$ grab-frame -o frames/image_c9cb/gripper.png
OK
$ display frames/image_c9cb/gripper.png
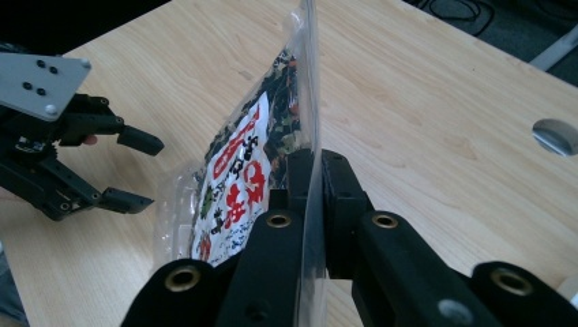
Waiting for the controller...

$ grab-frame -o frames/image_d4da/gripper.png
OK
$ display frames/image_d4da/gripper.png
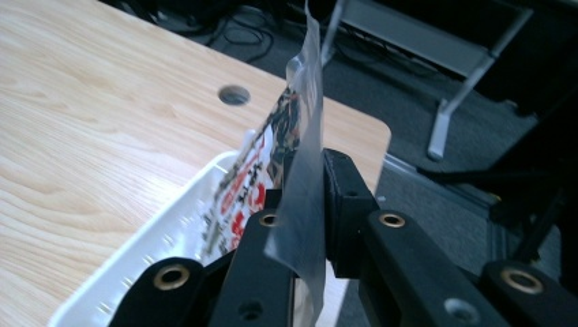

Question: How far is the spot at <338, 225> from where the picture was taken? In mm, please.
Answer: 79

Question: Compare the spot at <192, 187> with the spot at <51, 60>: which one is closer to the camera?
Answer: spot at <192, 187>

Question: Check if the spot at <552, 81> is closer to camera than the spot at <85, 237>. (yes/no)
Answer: No.

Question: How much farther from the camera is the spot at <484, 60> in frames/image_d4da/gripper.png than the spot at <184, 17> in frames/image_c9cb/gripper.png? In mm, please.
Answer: 838

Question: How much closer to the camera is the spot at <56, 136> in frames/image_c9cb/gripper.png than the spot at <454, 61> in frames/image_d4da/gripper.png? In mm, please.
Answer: 1149

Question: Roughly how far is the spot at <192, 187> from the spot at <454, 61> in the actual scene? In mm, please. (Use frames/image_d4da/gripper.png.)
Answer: 1491

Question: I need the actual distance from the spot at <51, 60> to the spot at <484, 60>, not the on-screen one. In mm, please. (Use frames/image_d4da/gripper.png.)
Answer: 1530

